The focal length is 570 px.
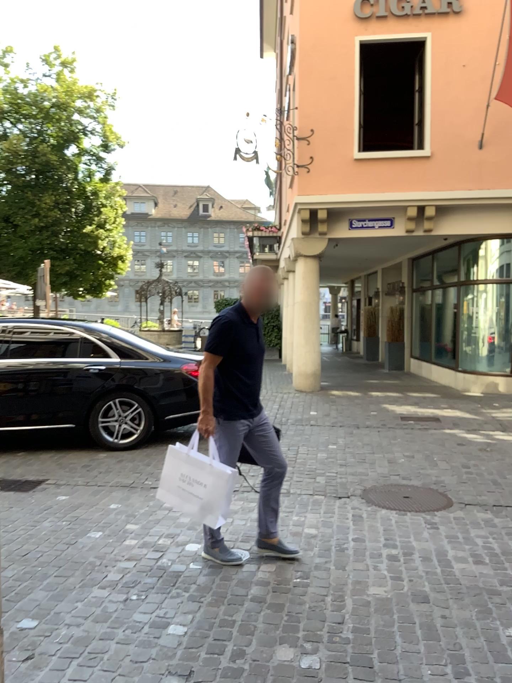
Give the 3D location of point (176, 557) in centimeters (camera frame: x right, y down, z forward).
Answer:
(-49, 133, 349)

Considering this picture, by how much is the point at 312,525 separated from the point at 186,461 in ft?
4.22

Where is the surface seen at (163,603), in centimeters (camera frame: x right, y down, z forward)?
(-48, 134, 291)

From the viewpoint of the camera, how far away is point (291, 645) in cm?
254

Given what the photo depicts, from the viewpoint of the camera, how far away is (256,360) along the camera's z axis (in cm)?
335

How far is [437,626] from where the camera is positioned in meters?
2.71

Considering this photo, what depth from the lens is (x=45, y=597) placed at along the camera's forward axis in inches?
117

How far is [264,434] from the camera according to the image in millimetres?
3441

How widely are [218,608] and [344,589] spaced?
0.70m

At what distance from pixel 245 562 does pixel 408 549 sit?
1.06 metres

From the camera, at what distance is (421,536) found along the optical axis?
388cm

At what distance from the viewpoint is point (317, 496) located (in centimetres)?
468

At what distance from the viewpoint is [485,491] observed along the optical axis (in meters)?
4.88

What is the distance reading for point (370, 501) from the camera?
4.57m

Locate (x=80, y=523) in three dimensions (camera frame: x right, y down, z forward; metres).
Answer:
(-1.27, 1.32, 4.11)
